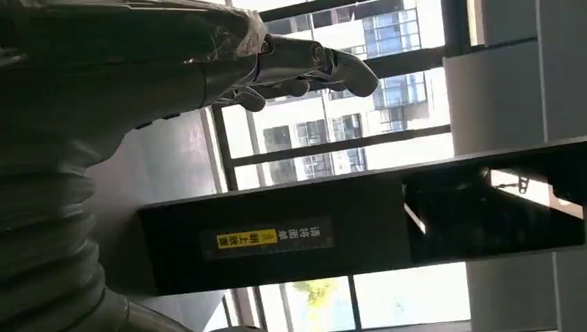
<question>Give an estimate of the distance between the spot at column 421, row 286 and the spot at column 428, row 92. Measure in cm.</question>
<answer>~162.3 cm</answer>
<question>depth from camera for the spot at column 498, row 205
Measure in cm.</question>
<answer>Around 39.3 cm.</answer>
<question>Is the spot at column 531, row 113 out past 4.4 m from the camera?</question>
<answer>no</answer>
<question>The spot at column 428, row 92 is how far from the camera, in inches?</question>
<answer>90.8 in or so.</answer>
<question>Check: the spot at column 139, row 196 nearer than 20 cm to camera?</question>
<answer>no</answer>
